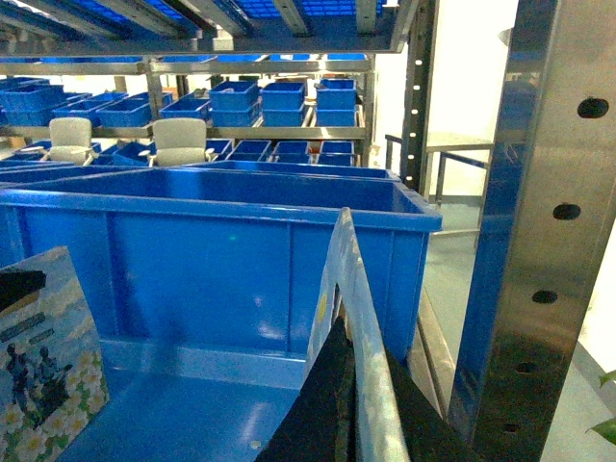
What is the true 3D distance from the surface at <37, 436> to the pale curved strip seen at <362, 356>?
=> 32.7 cm
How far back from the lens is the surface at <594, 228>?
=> 19.6 cm
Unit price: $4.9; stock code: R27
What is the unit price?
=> The unit price is $4.9.
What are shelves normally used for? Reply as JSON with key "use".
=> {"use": "storing items"}
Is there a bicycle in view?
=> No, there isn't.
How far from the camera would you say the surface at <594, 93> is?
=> 17.3 cm
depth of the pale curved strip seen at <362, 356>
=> 7.8 cm
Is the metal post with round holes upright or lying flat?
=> Upright
